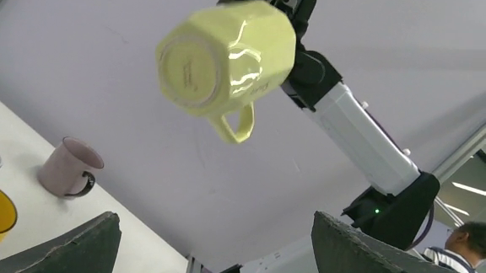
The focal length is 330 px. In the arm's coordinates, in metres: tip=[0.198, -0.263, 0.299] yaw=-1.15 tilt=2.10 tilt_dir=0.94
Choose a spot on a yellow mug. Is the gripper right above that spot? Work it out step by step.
Yellow mug: at (229, 54)
Spot straight below the gripper: below the picture
Gap right in the picture ≈ -0.051 m
Gap up in the picture ≈ 0.075 m
Picture right, in the arm's axes = (cos(yaw), sin(yaw)) = (cos(-1.15), sin(-1.15)) = (0.408, -0.913)
Picture up, in the arm's axes = (-sin(yaw), cos(yaw)) = (0.913, 0.408)
Move = gap right × picture right + gap up × picture up = -0.051 × (0.408, -0.913) + 0.075 × (0.913, 0.408) = (0.048, 0.077) m
Goal = tip + move = (0.198, -0.263) + (0.048, 0.077) = (0.246, -0.186) m
Distance to move = √(0.048² + 0.077²) = 0.091 m
Lined up (within 0.02 m)? 0.091 ≥ 0.02, so no
